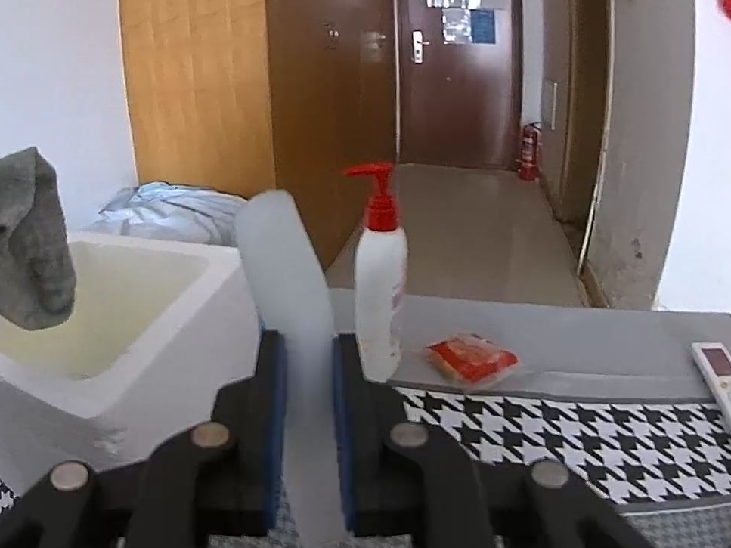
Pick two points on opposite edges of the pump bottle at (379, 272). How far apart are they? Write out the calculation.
Real size ≈ 4.3 cm
Edges: (353, 274), (405, 271)
Size in pixels = √((405 − 353)² + (274 − 271)²) = 52 px
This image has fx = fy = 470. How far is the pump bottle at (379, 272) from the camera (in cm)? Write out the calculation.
Distance from the camera = focal length × real size ÷ size in pixels = 470 × 4.3 ÷ 52 = 38.9 cm
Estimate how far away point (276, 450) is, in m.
0.079
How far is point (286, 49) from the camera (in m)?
1.498
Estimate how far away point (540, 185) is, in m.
3.216
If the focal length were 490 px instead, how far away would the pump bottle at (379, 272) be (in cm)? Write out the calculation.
Distance from the camera = focal length × real size ÷ size in pixels = 490 × 4.3 ÷ 52 = 40.5 cm
